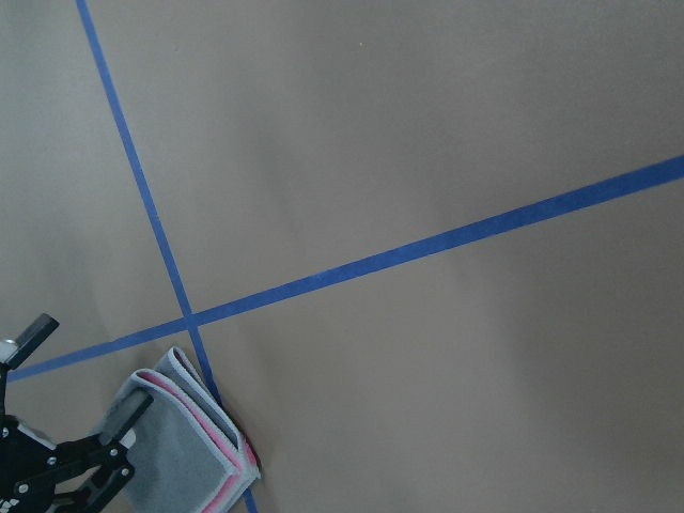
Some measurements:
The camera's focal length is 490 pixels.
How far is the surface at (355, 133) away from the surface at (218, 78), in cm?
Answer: 11.1
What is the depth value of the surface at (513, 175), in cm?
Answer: 26.3
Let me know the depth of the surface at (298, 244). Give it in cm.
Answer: 32.9
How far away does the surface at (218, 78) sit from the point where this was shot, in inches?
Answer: 13.3
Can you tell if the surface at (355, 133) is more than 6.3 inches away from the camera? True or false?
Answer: true
